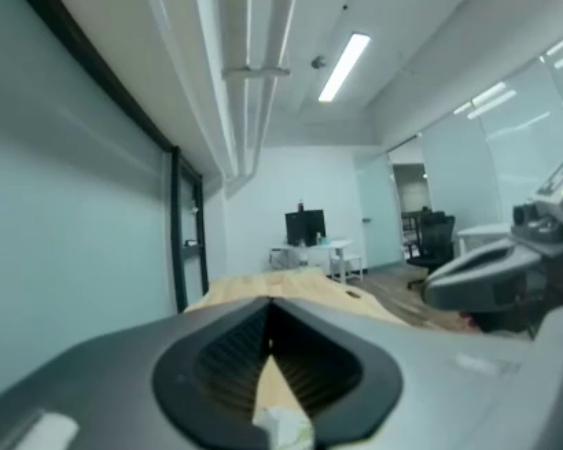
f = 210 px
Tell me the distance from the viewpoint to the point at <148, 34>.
0.48 meters

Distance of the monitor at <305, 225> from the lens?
2.96 meters

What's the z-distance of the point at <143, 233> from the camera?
1.15 meters

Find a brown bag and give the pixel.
I can't tell, because I don't see any brown bag.

